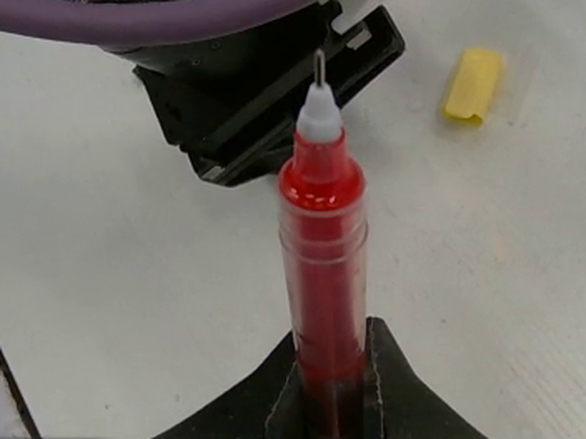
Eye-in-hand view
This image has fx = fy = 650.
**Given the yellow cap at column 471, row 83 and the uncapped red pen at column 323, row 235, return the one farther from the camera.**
yellow cap

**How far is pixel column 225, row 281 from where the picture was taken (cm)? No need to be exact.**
34

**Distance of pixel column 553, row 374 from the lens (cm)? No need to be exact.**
28

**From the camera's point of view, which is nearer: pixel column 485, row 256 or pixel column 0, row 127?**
pixel column 485, row 256

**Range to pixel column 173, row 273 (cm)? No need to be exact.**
35

